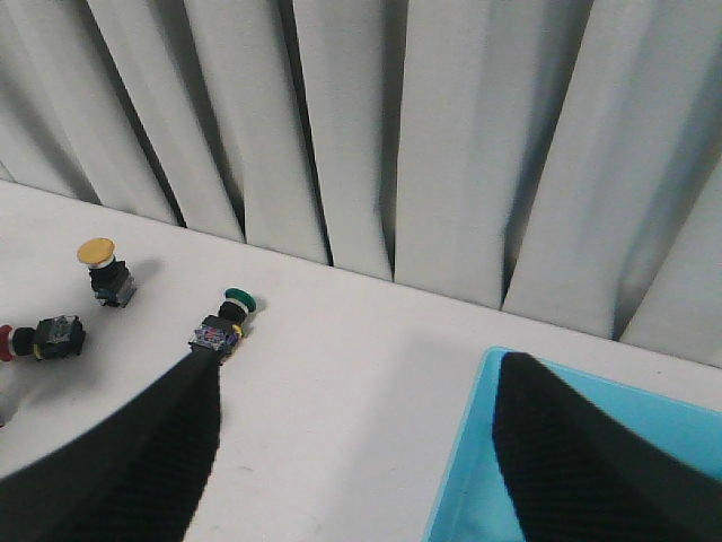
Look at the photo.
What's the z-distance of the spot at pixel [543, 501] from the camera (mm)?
approx. 92 mm

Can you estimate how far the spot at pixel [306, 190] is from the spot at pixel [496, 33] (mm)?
approx. 271 mm

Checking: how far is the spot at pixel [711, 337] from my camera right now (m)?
approx. 0.512 m

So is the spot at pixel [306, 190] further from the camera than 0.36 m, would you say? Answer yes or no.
yes

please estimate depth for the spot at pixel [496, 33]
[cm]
approx. 38.3 cm

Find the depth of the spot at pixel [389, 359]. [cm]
approx. 57.7 cm

